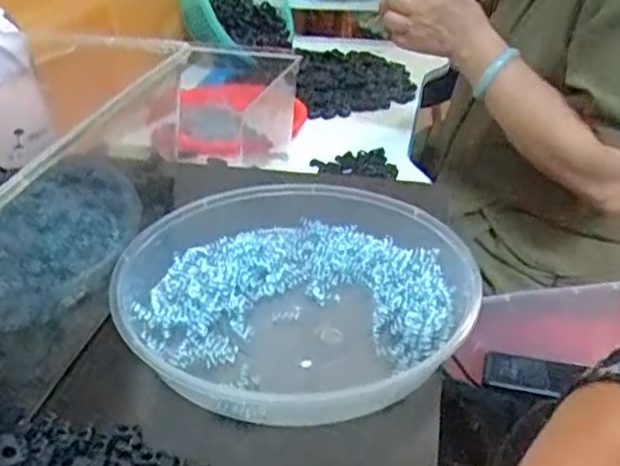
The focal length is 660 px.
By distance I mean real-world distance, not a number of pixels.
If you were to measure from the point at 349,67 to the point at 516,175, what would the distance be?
1.362 feet

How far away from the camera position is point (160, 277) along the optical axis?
46.6 cm

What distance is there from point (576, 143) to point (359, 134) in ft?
1.278

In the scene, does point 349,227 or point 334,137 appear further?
point 334,137

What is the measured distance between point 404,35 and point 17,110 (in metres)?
0.440

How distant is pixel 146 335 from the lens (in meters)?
0.416

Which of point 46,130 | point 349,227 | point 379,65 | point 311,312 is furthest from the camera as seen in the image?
point 379,65

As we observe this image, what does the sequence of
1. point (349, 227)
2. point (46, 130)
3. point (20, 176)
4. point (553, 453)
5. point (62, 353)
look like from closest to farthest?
point (553, 453), point (20, 176), point (62, 353), point (349, 227), point (46, 130)

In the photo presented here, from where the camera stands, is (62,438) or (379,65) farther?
(379,65)

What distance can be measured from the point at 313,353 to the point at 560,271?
561 millimetres

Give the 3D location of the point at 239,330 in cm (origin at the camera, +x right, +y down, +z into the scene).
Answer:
(-4.6, 6.3, 42.8)

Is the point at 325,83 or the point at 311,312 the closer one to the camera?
the point at 311,312

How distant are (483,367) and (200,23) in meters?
0.771

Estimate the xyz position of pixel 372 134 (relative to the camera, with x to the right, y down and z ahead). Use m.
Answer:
(0.096, -0.153, 1.016)

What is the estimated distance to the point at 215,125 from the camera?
2.986 ft

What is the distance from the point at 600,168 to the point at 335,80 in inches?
21.10

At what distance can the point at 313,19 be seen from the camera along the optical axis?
1.863 metres

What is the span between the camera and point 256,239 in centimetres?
50.3

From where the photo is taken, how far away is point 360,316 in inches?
17.38

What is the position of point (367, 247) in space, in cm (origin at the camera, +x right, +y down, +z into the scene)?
(4.3, 1.1, 49.7)

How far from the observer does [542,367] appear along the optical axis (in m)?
0.678

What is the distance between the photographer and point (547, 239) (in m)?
0.850

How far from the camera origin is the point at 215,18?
3.649 ft
